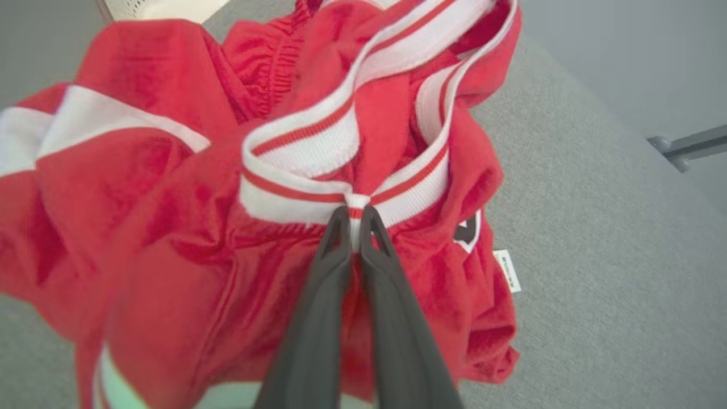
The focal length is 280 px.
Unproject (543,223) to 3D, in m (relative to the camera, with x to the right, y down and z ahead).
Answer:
(0.131, 0.019, 0.201)

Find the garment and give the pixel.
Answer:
(199, 226)

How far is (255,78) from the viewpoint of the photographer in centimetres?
16.6

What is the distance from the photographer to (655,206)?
23.9 centimetres

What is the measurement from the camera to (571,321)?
18.5 cm

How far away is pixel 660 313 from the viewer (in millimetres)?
206

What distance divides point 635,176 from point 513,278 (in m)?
0.175

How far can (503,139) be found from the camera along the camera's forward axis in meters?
0.214

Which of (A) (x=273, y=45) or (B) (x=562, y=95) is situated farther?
(B) (x=562, y=95)

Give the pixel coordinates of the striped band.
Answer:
(317, 147)

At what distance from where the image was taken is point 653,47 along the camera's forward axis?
41.5 cm

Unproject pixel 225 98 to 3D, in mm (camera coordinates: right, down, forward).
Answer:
(-75, -54, 151)

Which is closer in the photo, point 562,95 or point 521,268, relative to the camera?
point 521,268

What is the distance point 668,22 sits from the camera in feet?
1.250

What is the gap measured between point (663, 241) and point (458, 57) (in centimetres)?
24.6

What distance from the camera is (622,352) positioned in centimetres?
18.9

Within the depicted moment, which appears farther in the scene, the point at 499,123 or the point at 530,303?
the point at 499,123

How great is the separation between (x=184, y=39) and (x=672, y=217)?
0.407 m

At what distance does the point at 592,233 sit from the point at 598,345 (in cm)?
8.0

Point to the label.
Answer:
(506, 271)
